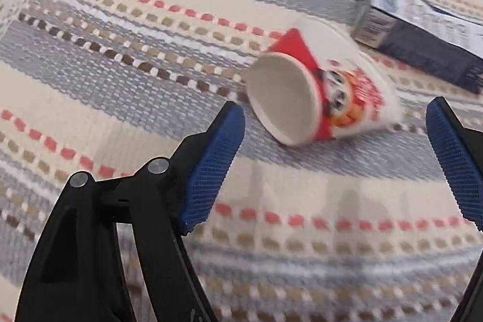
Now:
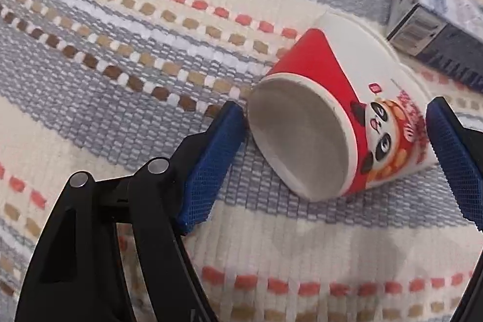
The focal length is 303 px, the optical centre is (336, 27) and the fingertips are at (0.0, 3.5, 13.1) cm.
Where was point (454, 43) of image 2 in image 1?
[406, 36]
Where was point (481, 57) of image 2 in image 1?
[432, 45]
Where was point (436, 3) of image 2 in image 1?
[387, 4]
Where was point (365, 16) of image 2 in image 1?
[335, 20]
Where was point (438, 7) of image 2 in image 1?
[388, 7]
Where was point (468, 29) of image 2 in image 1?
[417, 23]
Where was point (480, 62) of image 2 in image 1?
[431, 50]
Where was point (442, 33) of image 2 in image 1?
[394, 27]
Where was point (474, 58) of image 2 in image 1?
[426, 46]
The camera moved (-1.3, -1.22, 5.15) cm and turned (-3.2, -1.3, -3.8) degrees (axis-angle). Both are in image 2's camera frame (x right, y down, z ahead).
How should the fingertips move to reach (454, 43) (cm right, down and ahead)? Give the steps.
In image 1: (406, 36)
Lens distortion: too large to triangulate
Depth by eye ≈ 16.6 cm
Right of the camera ≈ 6.8 cm
Down from the camera ≈ 1.0 cm
From the fingertips = (right, down, depth) - fingertips = (6.8, 1.0, 16.6) - (0.0, 3.5, 13.1) = (6.8, -2.5, 3.5) cm
Between the fingers? no
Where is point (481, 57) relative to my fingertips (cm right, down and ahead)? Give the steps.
In image 1: (432, 45)
Lens distortion: too large to triangulate
Depth by eye ≈ 16.7 cm
Right of the camera ≈ 8.7 cm
Down from the camera ≈ 1.8 cm
From the fingertips = (right, down, depth) - fingertips = (8.7, 1.8, 16.7) - (0.0, 3.5, 13.1) = (8.7, -1.7, 3.6) cm
Between the fingers? no
